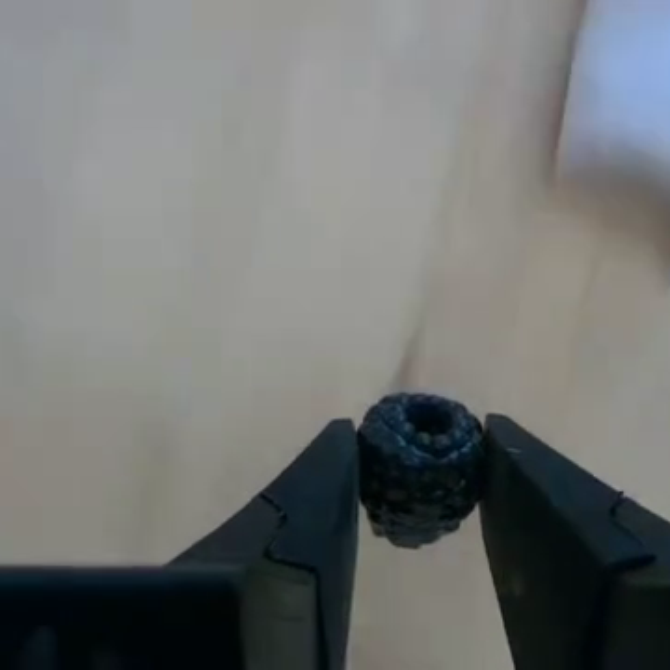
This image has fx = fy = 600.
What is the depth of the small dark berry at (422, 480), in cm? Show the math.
Real size ≈ 2.6 cm
Edge pixels: (419, 392), (425, 545)
Size in the image = √((425 − 419)² + (545 − 392)²) = 153 px
Distance from the camera = focal length × real size ÷ size in the image = 600 × 2.6 ÷ 153 = 10.2 cm
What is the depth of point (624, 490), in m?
0.167
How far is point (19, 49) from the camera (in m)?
0.153
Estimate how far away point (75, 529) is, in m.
0.147
